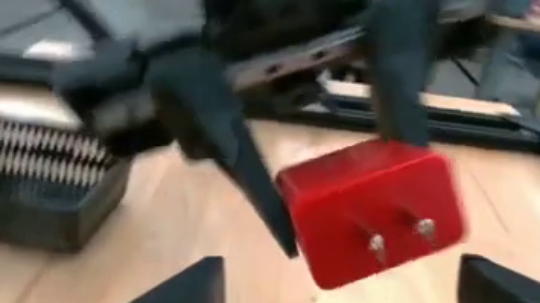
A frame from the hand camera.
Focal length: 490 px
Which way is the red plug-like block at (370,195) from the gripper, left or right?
Right, that's it.

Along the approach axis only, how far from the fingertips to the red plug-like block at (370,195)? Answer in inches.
Close to 1.2 in.

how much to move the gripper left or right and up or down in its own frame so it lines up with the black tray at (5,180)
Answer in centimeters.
Move 25.8 cm left and 8.1 cm down.

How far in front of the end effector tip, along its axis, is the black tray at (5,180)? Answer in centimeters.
29.8 cm in the pointing direction.

